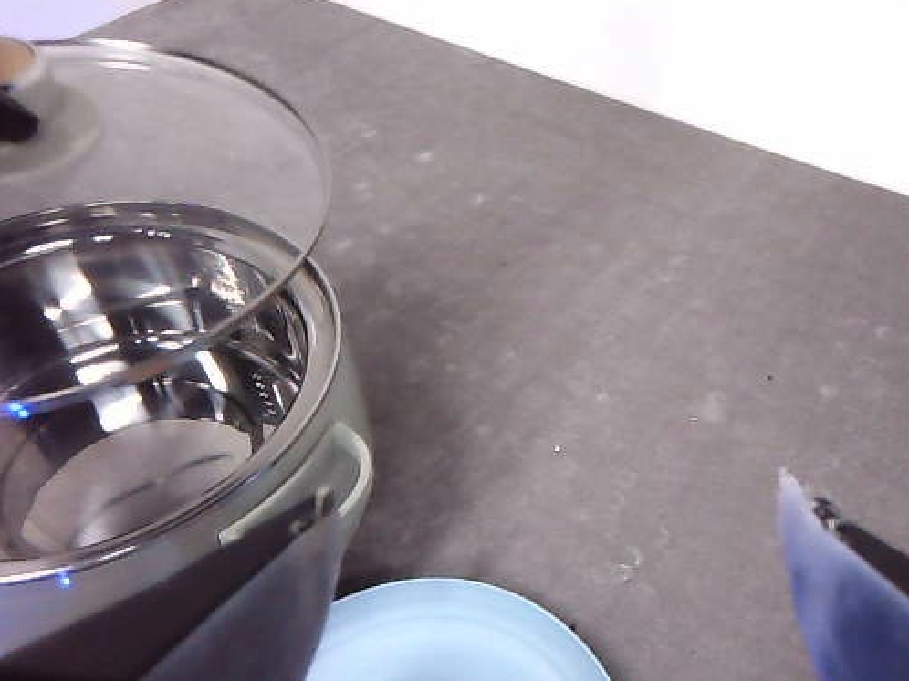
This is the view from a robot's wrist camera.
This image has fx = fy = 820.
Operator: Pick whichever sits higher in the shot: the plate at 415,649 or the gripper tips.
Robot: the gripper tips
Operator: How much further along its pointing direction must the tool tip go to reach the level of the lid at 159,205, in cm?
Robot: 32.3 centimetres
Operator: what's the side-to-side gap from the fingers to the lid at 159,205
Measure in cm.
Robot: 21.5 centimetres left
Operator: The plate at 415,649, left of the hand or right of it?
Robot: left
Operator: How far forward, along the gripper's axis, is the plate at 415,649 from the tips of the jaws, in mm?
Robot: 226 millimetres
